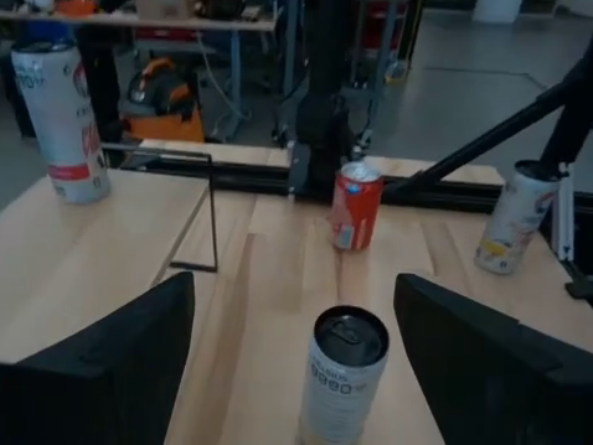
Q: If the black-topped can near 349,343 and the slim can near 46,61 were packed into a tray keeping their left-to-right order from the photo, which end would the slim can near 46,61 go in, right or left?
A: left
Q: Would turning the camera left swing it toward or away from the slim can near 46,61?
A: toward
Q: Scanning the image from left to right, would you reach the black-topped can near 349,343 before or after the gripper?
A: after
